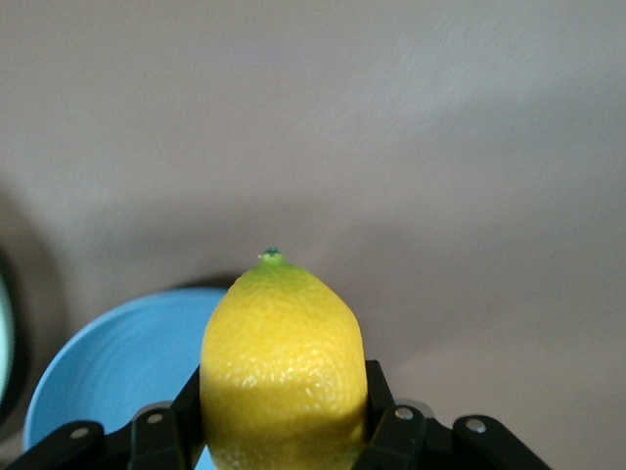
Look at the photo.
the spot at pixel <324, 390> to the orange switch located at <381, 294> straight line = not in this picture
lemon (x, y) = <285, 372>
